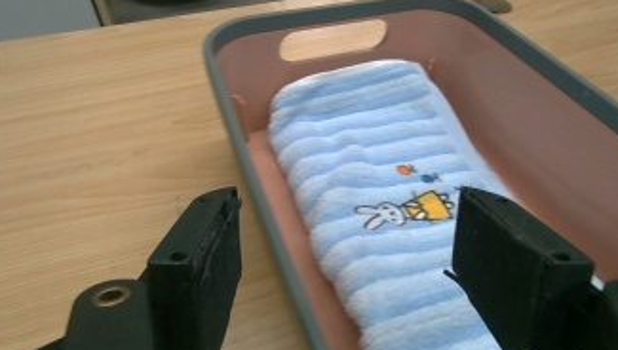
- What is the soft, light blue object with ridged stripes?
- A folded towel
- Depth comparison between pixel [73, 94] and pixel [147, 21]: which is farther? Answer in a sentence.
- From the camera's viewpoint, the farther of pixel [73, 94] and pixel [147, 21] is pixel [147, 21].
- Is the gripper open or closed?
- Open
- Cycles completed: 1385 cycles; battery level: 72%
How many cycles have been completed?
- 1385 cycles have been completed.
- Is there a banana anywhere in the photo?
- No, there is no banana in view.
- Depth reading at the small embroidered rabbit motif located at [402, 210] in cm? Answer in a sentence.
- Along the camera's viewing axis, the small embroidered rabbit motif located at [402, 210] is 24.6 cm out.
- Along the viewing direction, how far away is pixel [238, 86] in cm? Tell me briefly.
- The camera sees pixel [238, 86] at a depth of 28.9 cm.
